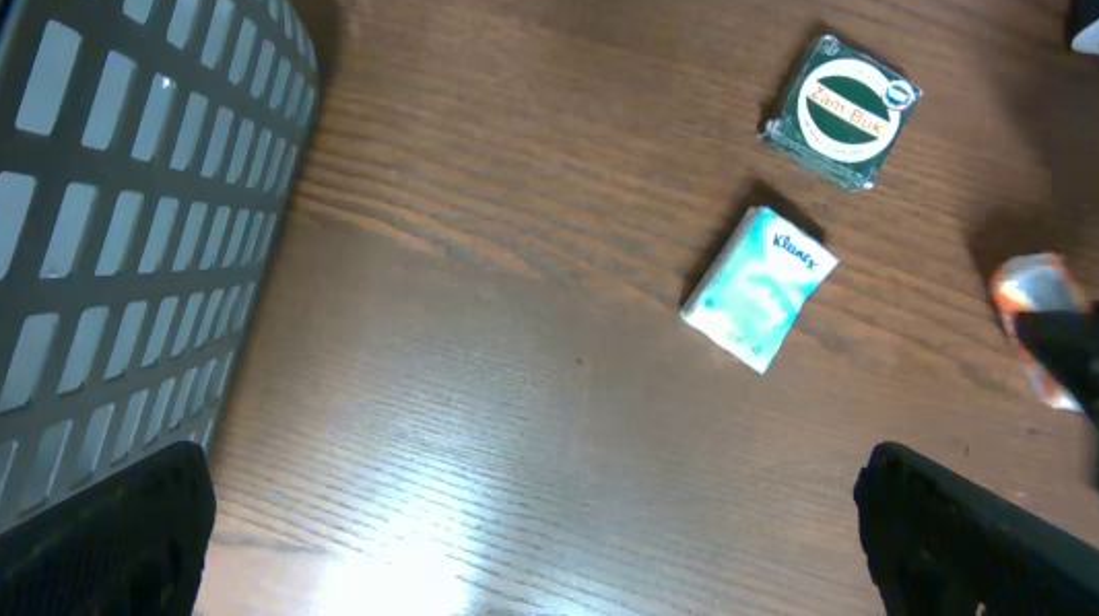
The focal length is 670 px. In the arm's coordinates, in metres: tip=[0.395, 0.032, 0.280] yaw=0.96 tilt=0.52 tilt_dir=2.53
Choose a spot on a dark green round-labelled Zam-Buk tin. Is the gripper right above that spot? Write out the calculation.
Dark green round-labelled Zam-Buk tin: pixel (850, 99)
Where the gripper would land: (527, 338)
Offset right in the image ≈ 0.172 m
Offset up in the image ≈ 0.131 m
Image right, in the arm's axes = (cos(yaw), sin(yaw)) = (cos(0.96), sin(0.96)) = (0.574, 0.819)
Image up, in the arm's axes = (-sin(yaw), cos(yaw)) = (-0.819, 0.574)
Move = offset right × image right + offset up × image up = 0.172 × (0.574, 0.819) + 0.131 × (-0.819, 0.574) = (-0.009, 0.216) m
New position = tip + move = (0.395, 0.032) + (-0.009, 0.216) = (0.386, 0.248) m
Distance to move = √((-0.009)² + 0.216²) = 0.216 m
Lined up (within 0.02 m)? 0.216 ≥ 0.02, so no
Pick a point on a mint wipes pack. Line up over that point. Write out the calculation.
Mint wipes pack: pixel (774, 264)
Where the gripper would land: (527, 338)
Offset right in the image ≈ 0.127 m
Offset up in the image ≈ 0.041 m
Image right, in the arm's axes = (cos(yaw), sin(yaw)) = (cos(0.96), sin(0.96)) = (0.574, 0.819)
Image up, in the arm's axes = (-sin(yaw), cos(yaw)) = (-0.819, 0.574)
Move = offset right × image right + offset up × image up = 0.127 × (0.574, 0.819) + 0.041 × (-0.819, 0.574) = (0.039, 0.128) m
New position = tip + move = (0.395, 0.032) + (0.039, 0.128) = (0.434, 0.160) m
Distance to move = √(0.039² + 0.128²) = 0.134 m
Lined up before the move (within 0.02 m)? 0.134 ≥ 0.02, so no
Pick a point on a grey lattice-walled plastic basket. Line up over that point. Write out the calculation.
Grey lattice-walled plastic basket: pixel (81, 145)
Where the gripper would land: (527, 338)
Offset right in the image ≈ -0.118 m
Offset up in the image ≈ 0.064 m
Image right, in the arm's axes = (cos(yaw), sin(yaw)) = (cos(0.96), sin(0.96)) = (0.574, 0.819)
Image up, in the arm's axes = (-sin(yaw), cos(yaw)) = (-0.819, 0.574)
Move = offset right × image right + offset up × image up = -0.118 × (0.574, 0.819) + 0.064 × (-0.819, 0.574) = (-0.120, -0.060) m
New position = tip + move = (0.395, 0.032) + (-0.120, -0.060) = (0.275, -0.028) m
Distance to move = √((-0.120)² + (-0.060)²) = 0.134 m
Lined up before the move (within 0.02 m)? 0.134 ≥ 0.02, so no
